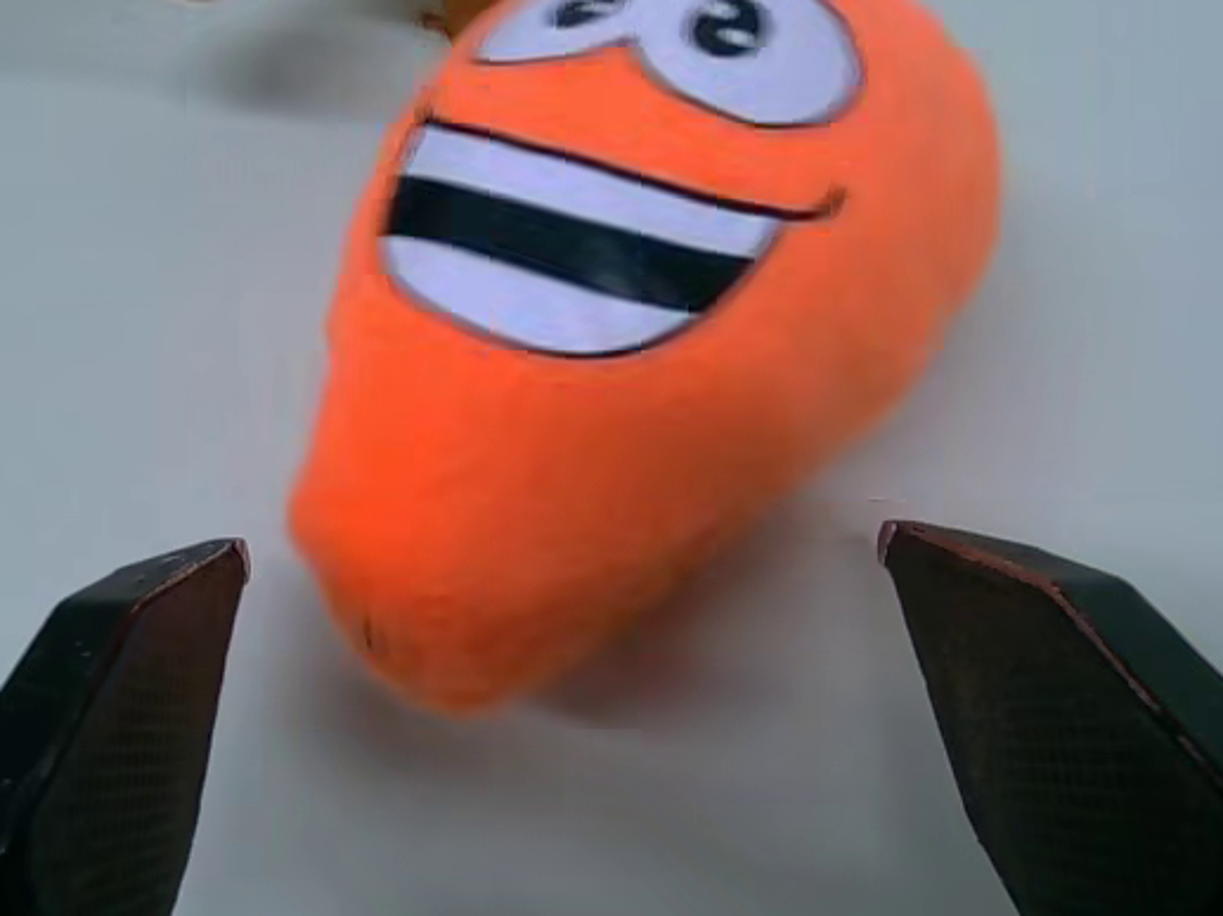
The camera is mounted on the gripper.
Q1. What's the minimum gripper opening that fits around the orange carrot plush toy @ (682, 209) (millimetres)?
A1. about 62mm

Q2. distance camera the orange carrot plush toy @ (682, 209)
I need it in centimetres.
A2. about 9.5cm

